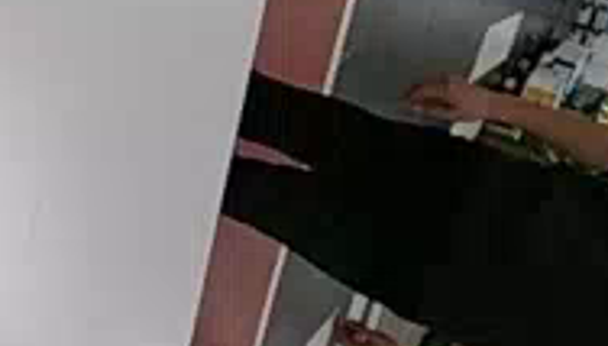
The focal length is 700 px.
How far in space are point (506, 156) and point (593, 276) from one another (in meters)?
0.247

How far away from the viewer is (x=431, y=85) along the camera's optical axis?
1.166 metres

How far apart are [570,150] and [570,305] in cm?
24.6

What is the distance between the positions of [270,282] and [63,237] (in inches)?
123.91

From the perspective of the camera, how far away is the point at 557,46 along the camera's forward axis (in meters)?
7.573

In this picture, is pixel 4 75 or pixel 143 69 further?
pixel 143 69

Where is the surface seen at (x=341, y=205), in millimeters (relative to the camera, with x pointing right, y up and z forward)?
(62, -59, 1296)

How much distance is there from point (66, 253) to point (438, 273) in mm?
916

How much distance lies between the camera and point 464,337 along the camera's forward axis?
4.067 feet

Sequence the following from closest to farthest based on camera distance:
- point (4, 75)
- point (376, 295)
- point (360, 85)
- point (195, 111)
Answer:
point (4, 75) < point (195, 111) < point (376, 295) < point (360, 85)

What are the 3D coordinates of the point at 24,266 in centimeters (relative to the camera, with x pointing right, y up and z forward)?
(-14.7, -4.9, 35.0)

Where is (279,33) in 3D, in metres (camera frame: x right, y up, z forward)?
(-0.095, 0.498, 2.534)

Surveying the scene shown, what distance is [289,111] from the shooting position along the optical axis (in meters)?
1.370

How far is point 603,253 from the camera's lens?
114.5 centimetres

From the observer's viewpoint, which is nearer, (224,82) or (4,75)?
(4,75)

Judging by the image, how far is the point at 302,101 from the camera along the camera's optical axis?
1.377 metres

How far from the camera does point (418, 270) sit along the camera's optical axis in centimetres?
123.1

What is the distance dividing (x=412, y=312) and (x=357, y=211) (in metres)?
0.200

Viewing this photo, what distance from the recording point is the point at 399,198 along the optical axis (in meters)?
1.256

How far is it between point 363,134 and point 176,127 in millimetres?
894

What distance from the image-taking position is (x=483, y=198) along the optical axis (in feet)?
3.968

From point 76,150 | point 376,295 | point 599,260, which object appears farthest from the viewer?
point 376,295
